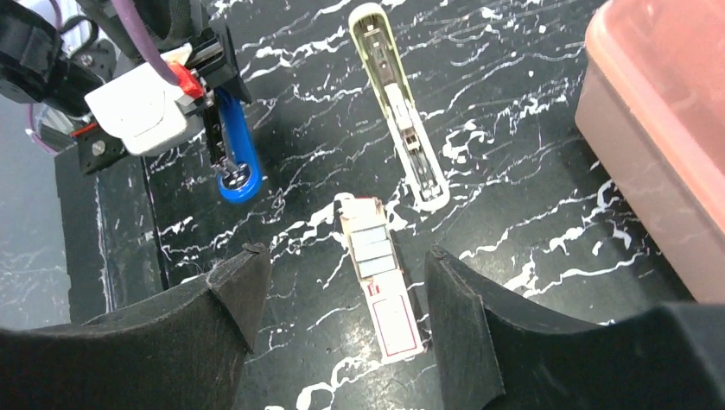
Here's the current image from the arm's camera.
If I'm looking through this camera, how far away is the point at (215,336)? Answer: 3.8 in
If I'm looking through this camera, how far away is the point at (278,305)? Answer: 13.7 in
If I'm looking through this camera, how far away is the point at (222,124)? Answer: 12.8 in
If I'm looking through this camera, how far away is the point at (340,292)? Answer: 13.2 in
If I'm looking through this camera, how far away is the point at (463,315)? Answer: 3.6 in
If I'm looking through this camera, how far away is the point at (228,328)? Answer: 4.1 in
